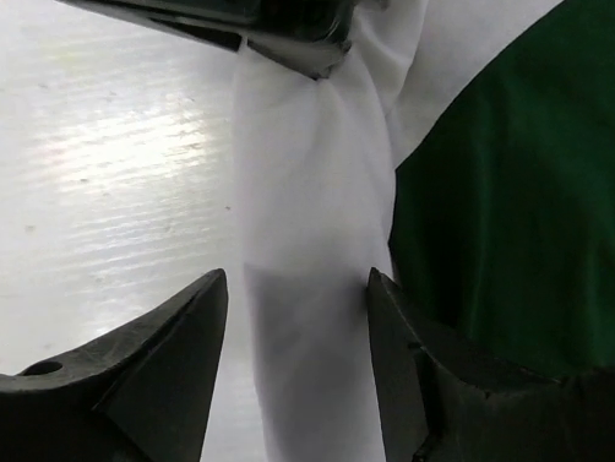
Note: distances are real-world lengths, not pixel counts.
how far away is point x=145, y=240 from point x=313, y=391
8.7 cm
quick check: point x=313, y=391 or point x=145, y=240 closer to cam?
point x=313, y=391
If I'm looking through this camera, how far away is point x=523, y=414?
4.4 cm
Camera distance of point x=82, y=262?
19.2 cm
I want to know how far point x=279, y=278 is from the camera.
15.9 cm
